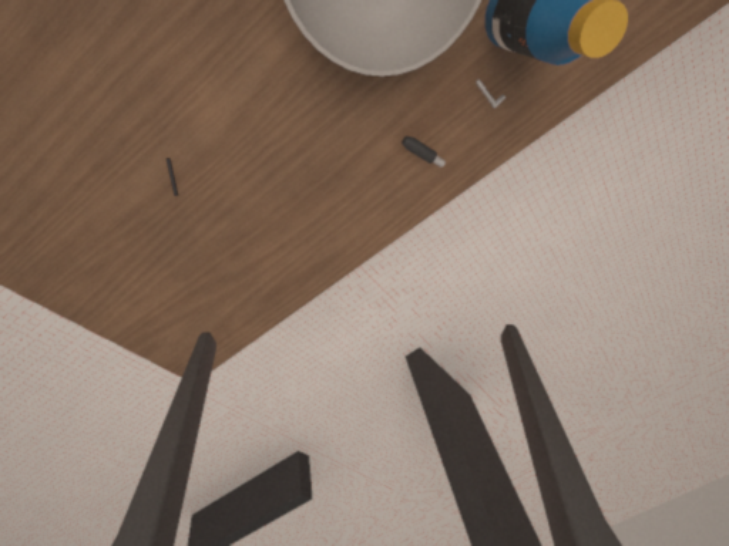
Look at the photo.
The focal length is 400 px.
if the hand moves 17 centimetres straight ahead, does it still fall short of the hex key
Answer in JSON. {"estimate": true}
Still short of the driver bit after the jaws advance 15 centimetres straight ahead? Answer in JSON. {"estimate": true}
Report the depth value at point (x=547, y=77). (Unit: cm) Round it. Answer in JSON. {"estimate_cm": 37}
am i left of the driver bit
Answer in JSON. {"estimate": false}
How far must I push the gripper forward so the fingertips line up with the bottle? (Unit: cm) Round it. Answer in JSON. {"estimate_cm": 21}
